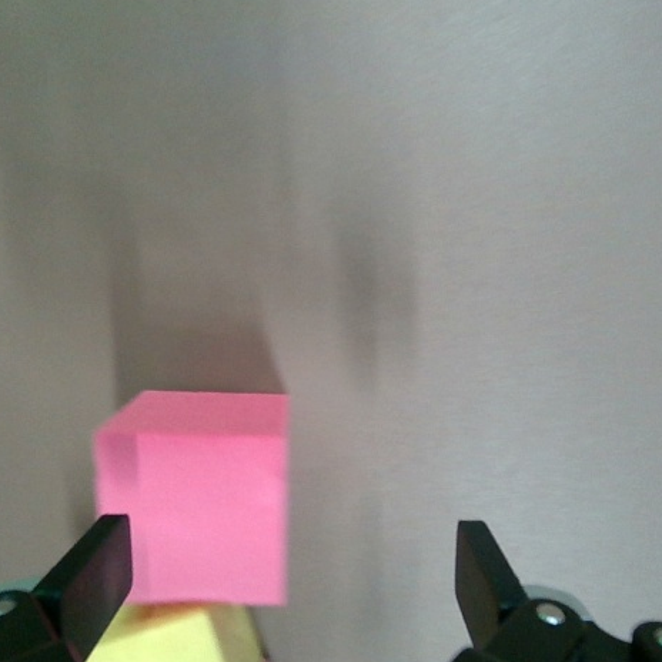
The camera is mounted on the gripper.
> Measured horizontally, which side edge of the photo is a longer distance from the yellow block at pixel 177,648: left or right?
1: left 2: right
2
> To centre the yellow block at pixel 177,648 by trimming the frame, which side should I trim, left or right?
1: left 2: right
2
